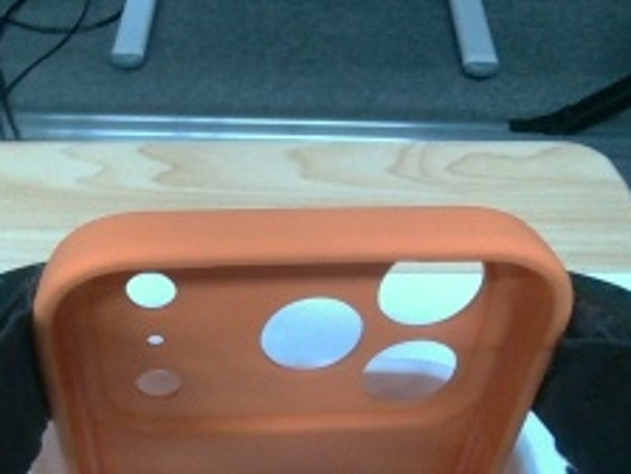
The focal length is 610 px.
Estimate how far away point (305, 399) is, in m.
0.10
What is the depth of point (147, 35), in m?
1.35
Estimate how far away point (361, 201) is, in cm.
30.1
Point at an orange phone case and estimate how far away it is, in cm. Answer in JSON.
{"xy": [285, 455], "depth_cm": 10.1}
